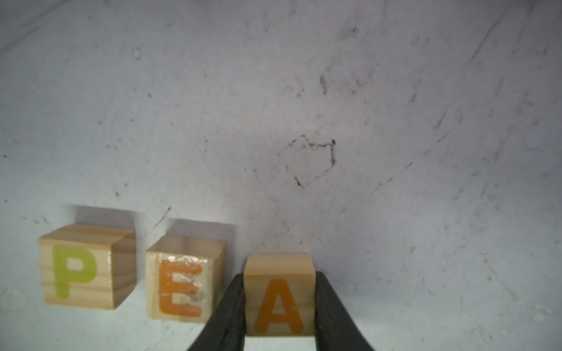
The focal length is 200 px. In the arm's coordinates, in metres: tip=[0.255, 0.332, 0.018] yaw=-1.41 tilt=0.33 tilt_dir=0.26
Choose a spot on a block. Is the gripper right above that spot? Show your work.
Block: at (277, 298)
Spot straight below the gripper: (278, 283)
Error right in the image ≈ 0.000 m
Error up in the image ≈ 0.002 m
Image right, in the arm's axes = (cos(yaw), sin(yaw)) = (cos(-1.41), sin(-1.41)) = (0.160, -0.987)
Image up, in the arm's axes = (-sin(yaw), cos(yaw)) = (0.987, 0.160)
Move = error right * image right + error up * image up = 0.000 * (0.160, -0.987) + 0.002 * (0.987, 0.160) = (0.002, 0.000) m
Target = tip + move = (0.255, 0.332) + (0.002, 0.000) = (0.257, 0.332) m
Distance to move = sqrt(0.002^2 + 0.000^2) = 0.002 m
Lined up (within 0.02 m)? 0.002 < 0.02, so yes
